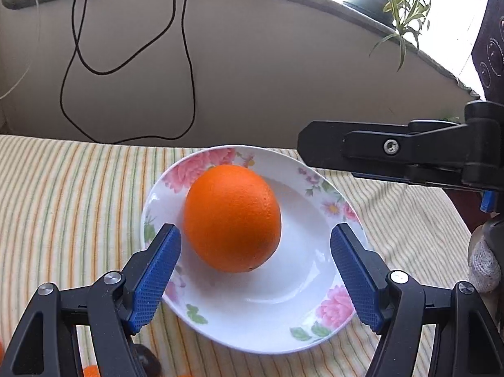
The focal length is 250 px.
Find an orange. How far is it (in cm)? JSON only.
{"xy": [232, 216], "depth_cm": 13.9}
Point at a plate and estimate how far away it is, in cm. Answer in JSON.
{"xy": [284, 307], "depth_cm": 15.6}
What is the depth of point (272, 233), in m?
0.15
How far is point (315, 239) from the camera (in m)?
0.21
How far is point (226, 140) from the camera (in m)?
0.52
